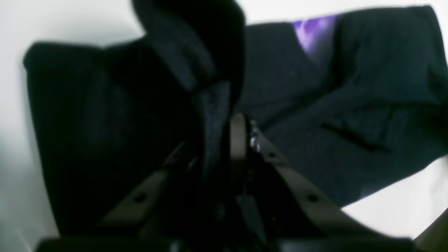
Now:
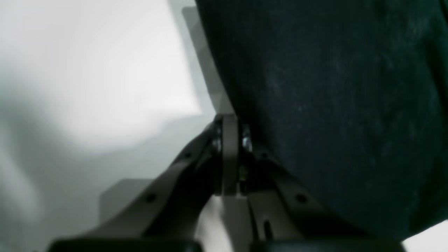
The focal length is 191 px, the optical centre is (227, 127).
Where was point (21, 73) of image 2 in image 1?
out of view
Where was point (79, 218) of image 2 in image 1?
out of view
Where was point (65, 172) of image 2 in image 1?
[15, 231]
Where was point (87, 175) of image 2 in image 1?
[36, 231]
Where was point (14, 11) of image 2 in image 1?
out of view
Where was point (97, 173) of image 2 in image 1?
[45, 228]
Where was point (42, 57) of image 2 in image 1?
out of view
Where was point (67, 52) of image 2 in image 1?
[9, 126]
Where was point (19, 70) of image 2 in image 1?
out of view
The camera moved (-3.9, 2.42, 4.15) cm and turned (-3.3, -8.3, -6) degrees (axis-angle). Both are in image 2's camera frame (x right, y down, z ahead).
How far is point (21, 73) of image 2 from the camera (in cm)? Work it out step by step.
Same point in image 1: out of view, so can't triangulate
Depth by eye ~ 12.5 cm
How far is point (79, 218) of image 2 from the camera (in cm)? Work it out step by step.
Same point in image 1: out of view, so can't triangulate
Depth by eye ~ 12.7 cm
